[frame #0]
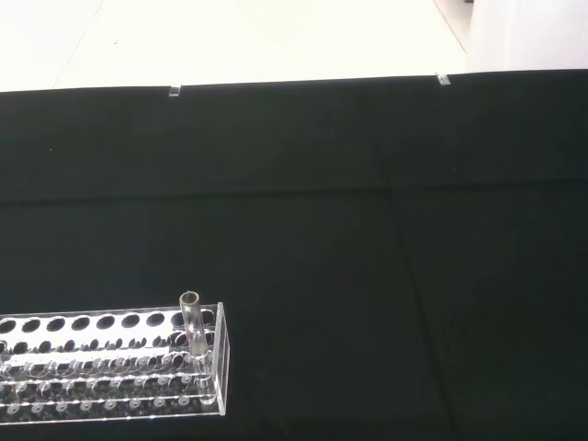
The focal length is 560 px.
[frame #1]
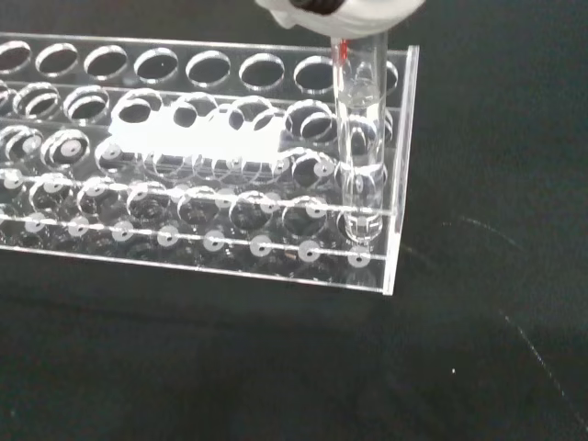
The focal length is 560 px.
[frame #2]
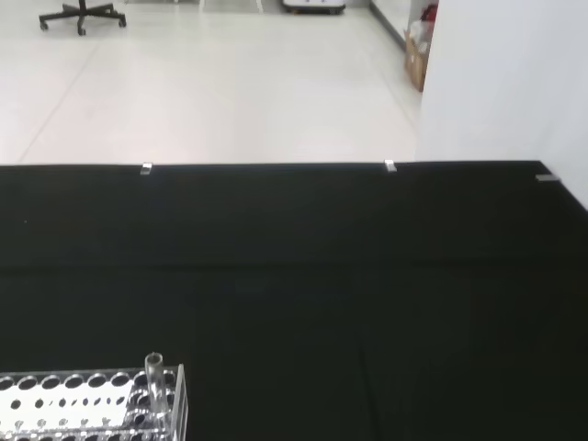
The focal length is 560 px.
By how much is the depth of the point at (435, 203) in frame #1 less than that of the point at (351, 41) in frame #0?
2467 millimetres
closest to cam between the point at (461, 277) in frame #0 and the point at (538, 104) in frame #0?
the point at (461, 277) in frame #0
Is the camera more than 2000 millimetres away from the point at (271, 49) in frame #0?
yes
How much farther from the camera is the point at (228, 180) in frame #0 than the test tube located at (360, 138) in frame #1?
629 millimetres
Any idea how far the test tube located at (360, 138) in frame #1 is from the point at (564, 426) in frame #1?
139 millimetres
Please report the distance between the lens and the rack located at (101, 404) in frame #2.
587 millimetres
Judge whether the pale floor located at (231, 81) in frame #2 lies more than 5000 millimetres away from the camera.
no
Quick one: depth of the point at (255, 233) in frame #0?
744 millimetres
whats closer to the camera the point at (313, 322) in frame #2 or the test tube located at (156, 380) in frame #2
the test tube located at (156, 380) in frame #2
